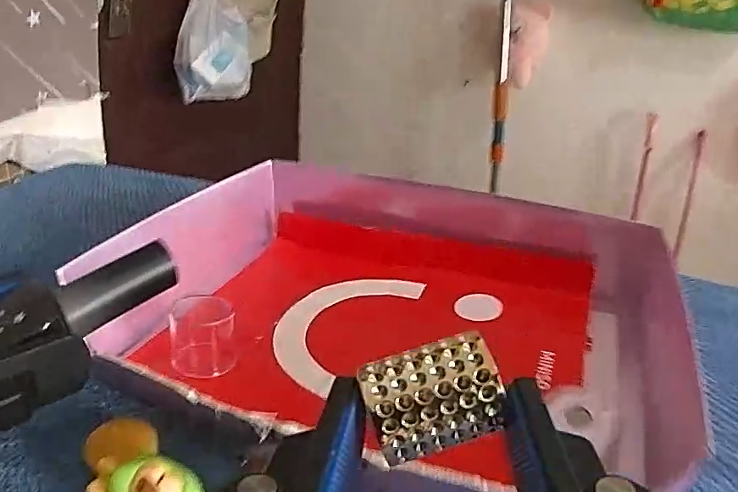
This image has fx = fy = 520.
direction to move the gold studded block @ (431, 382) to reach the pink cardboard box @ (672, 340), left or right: right
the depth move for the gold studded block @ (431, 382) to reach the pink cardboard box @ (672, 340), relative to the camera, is farther
